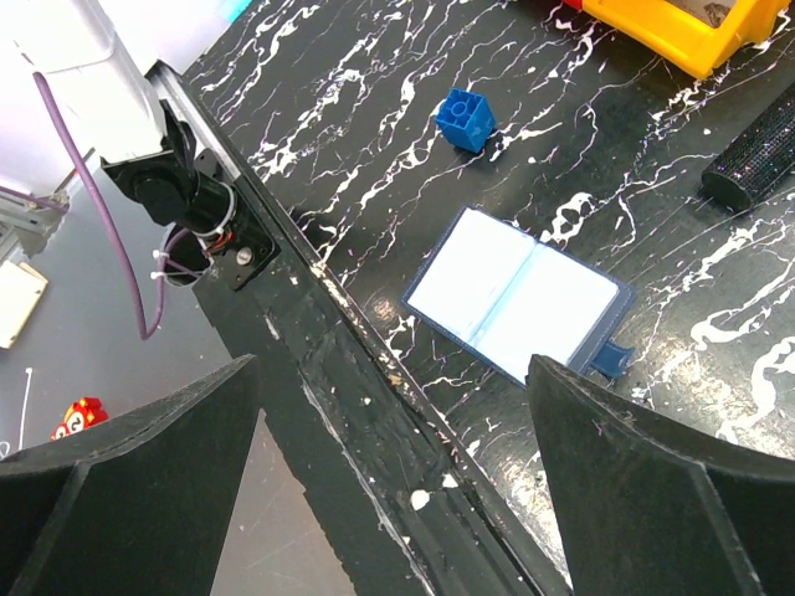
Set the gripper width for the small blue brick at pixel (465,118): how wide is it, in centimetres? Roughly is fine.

5 cm or so.

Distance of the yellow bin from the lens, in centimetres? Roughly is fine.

33 cm or so.

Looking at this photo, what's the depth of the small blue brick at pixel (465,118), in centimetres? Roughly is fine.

I'd say 40 cm.

